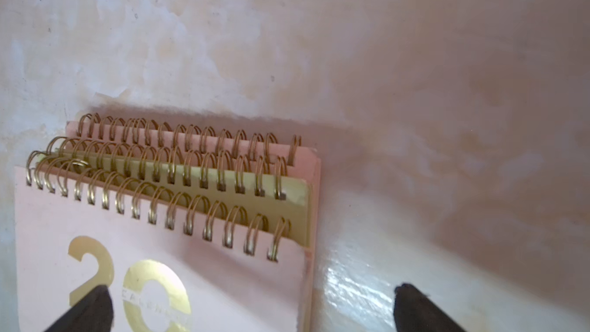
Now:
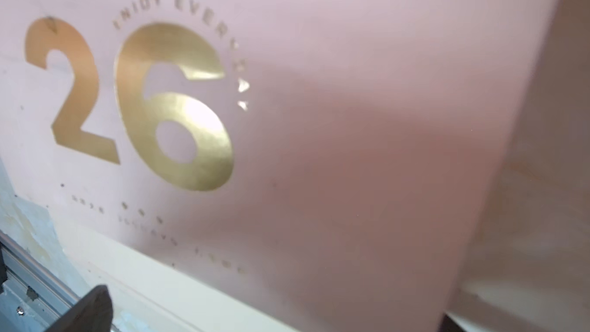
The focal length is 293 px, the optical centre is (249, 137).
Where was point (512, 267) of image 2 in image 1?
out of view
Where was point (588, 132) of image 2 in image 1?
out of view
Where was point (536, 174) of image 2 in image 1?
out of view
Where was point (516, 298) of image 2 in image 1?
out of view
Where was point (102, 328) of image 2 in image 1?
on the gripper
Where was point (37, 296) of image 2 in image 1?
out of view
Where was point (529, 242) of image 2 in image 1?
out of view
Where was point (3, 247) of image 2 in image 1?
out of view
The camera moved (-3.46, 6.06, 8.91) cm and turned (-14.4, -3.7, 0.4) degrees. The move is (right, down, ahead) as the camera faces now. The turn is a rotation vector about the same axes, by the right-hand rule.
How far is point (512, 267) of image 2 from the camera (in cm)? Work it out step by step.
Match in image 1: out of view, so can't triangulate
Depth ≈ 8.4 cm
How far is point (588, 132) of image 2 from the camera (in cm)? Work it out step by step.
Match in image 1: out of view, so can't triangulate
Depth ≈ 6.8 cm
